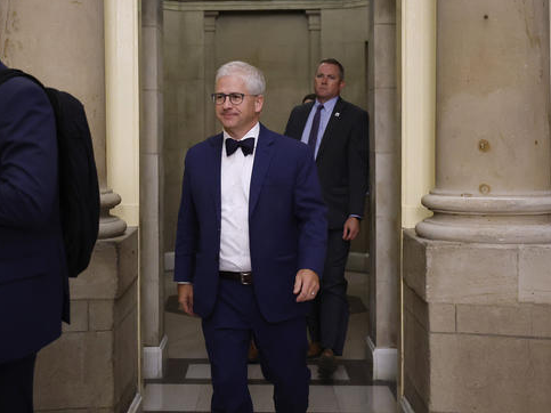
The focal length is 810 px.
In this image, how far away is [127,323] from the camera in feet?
13.9

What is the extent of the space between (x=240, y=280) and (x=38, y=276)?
52.8 inches

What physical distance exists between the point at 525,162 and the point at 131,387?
2.34 m

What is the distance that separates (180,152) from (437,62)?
23.7 feet

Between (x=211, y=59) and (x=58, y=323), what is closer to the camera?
(x=58, y=323)

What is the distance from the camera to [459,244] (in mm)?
3772

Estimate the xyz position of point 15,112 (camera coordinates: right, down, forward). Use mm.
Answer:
(-691, -250, 2120)

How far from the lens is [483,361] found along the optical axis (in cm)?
374

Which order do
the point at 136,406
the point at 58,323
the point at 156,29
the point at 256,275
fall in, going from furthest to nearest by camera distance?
the point at 156,29, the point at 136,406, the point at 256,275, the point at 58,323

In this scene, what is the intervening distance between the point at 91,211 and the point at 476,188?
2201mm

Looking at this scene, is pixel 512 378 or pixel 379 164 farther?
pixel 379 164

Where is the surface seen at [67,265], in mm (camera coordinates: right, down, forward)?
(-615, 174, 2373)

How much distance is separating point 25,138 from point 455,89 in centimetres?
246

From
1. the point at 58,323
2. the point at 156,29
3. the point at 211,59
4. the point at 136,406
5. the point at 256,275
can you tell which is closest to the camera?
the point at 58,323

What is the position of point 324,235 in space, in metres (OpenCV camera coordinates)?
(0.21, 0.12, 3.48)

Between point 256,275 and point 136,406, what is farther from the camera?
point 136,406

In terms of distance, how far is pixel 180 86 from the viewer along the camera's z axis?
1106 centimetres

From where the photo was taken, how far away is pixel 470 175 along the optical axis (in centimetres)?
396

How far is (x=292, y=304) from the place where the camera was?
3.50 metres

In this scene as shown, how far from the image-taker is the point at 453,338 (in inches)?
148

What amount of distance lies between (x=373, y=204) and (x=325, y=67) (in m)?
1.01

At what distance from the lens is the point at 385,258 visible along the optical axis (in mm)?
5604

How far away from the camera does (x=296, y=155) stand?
11.6 ft
